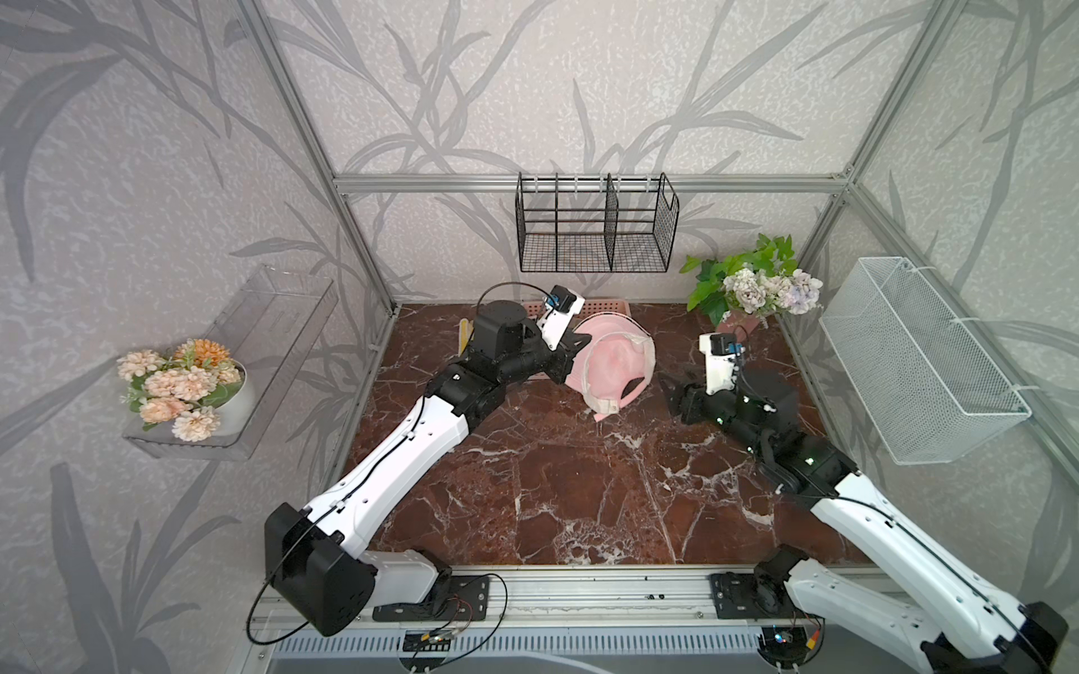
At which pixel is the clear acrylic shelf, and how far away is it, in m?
(272, 324), 0.753 m
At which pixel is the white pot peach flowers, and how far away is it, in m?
(195, 391), 0.515 m
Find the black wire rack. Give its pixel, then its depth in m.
(566, 224), 1.075 m
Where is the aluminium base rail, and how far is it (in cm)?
(568, 595), 76.6 cm
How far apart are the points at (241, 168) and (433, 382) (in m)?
0.569
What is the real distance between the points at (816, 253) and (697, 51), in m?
0.610
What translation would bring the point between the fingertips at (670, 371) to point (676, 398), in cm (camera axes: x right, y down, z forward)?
-1.1, 3.5, -8.1
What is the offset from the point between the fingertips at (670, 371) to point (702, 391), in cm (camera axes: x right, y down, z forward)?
2.3, 2.2, -10.1
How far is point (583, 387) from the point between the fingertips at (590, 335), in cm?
12.4
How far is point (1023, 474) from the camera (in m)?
0.620
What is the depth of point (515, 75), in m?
0.811
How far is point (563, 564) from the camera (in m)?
0.791
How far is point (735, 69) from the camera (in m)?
0.811
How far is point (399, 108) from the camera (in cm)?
85.2
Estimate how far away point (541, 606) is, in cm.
74.5
